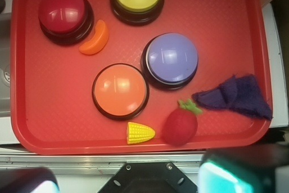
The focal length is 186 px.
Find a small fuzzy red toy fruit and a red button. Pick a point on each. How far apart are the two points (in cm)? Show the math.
Small fuzzy red toy fruit: pixel (180, 125), depth ≈ 25.7 cm
Red button: pixel (62, 10), depth ≈ 26.0 cm
Offset in the image plane ≈ 23.4 cm
Depth offset = 26.0 - 25.7 = 0.3 cm
Distance = √(offset in the image plane² + depth offset²) = √(23.4² + 0.3²) = 23.4 cm
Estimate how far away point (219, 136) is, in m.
0.29
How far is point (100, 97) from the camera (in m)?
0.26
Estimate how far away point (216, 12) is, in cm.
30.2
